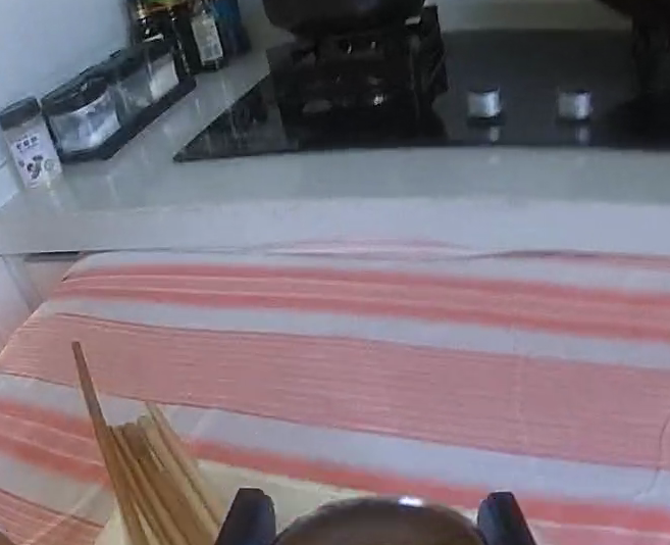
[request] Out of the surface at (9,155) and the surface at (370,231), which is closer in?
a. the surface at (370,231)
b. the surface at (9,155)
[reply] a. the surface at (370,231)
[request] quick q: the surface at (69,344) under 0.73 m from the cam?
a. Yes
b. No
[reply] a. Yes
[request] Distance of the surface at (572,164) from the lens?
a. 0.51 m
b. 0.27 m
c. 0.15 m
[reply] a. 0.51 m
